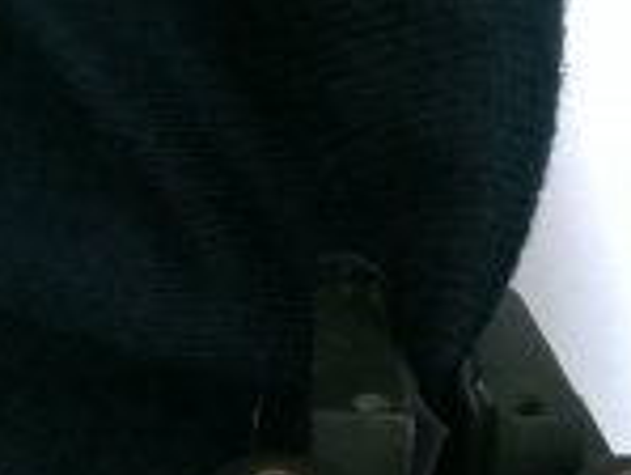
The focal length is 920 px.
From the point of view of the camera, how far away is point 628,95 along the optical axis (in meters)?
0.252

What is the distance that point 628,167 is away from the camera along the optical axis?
0.826 feet

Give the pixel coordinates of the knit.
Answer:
[74,103]

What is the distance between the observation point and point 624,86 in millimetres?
252

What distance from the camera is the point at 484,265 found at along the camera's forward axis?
0.094 meters

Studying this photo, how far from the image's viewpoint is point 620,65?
0.827 feet

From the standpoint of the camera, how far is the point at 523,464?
0.261 ft
